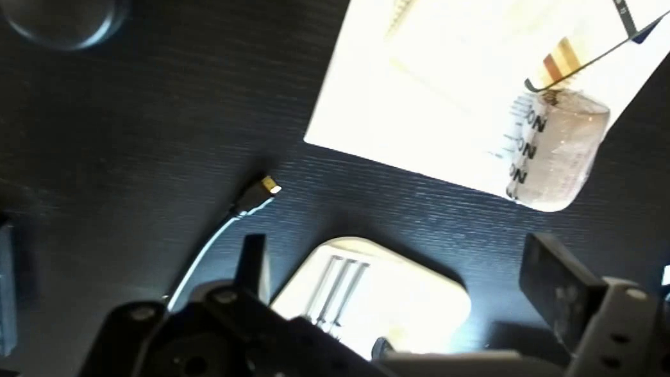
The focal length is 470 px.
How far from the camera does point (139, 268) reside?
0.434 meters

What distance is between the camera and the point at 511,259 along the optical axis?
44.7 centimetres

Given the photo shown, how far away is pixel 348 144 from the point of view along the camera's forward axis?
37.2cm

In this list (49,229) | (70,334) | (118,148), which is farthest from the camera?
(70,334)

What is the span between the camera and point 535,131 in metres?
0.339

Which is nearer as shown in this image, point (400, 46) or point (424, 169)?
point (400, 46)

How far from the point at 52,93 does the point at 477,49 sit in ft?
1.011

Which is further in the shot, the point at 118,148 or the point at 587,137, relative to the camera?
the point at 118,148

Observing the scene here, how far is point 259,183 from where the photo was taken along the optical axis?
383 mm

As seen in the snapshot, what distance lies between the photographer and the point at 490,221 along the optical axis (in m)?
0.421

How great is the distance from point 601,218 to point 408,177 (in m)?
0.180

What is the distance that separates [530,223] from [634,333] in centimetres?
34.5

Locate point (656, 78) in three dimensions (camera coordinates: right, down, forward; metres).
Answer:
(0.232, -0.079, 0.357)

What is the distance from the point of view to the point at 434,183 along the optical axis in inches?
15.58

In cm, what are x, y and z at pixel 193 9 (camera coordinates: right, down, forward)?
(-9.5, -12.0, 31.6)

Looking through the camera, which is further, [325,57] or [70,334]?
[70,334]

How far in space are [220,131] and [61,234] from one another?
18.6 cm

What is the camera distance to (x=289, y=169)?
0.384 metres

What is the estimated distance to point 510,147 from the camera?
0.378 m

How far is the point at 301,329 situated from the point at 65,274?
0.427 m

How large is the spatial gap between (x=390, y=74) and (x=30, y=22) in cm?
23.4

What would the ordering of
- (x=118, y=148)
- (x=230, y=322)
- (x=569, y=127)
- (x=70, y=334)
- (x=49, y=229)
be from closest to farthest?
(x=230, y=322), (x=569, y=127), (x=118, y=148), (x=49, y=229), (x=70, y=334)

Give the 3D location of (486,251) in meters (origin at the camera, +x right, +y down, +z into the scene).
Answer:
(0.139, 0.058, 0.440)
